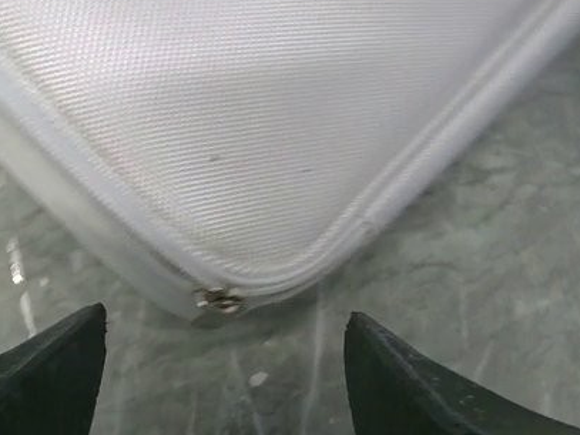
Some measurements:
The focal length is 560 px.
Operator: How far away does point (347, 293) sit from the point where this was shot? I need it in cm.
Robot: Around 25.8 cm.
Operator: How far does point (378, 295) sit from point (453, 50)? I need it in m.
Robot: I get 0.115 m.
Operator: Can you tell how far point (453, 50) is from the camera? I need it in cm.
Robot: It's roughly 19.6 cm from the lens.
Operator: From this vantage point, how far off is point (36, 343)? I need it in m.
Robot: I'd say 0.110 m.
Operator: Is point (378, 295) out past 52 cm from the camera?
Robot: no
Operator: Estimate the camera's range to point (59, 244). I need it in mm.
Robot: 218 mm.
